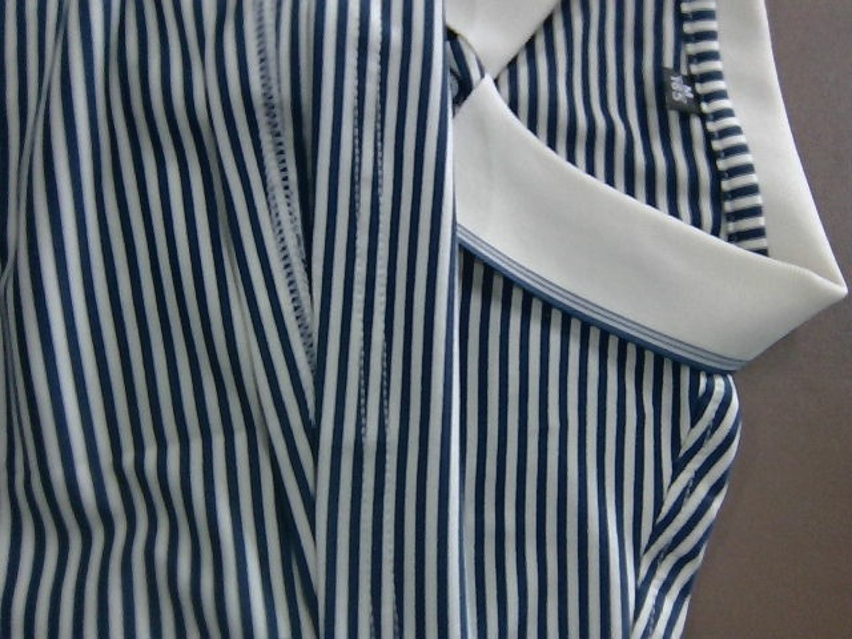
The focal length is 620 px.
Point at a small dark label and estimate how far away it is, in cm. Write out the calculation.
Pixel: (682, 99)
Edges: (680, 73), (682, 111)
Size in pixels = sqrt((682 - 680)^2 + (111 - 73)^2) = 38 px
Real size ≈ 1.3 cm
Distance = focal length * real size / size in pixels = 620 * 1.3 / 38 = 21.2 cm
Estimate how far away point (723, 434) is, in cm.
18.6
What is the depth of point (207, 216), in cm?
18.1
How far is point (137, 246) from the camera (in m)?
0.180
